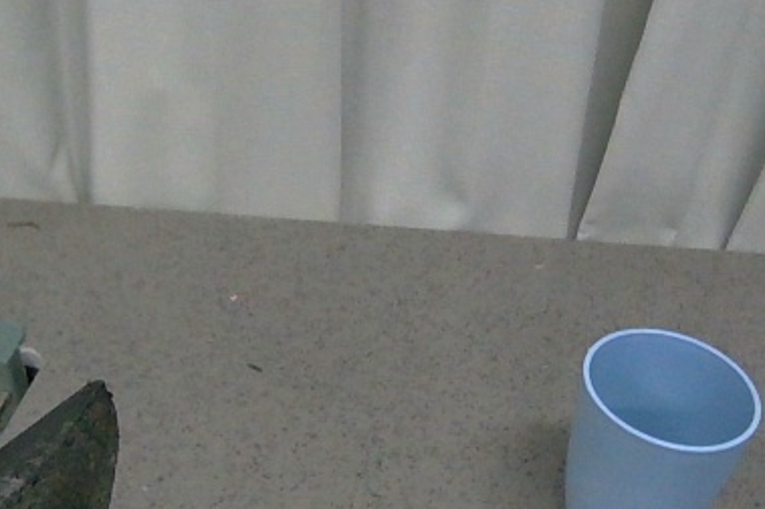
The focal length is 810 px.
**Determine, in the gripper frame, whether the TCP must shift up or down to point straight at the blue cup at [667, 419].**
Go down.

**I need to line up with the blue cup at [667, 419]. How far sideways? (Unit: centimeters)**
Estimate: 14.4 cm to the right.

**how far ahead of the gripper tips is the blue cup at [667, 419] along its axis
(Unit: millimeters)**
The blue cup at [667, 419]: 242 mm.

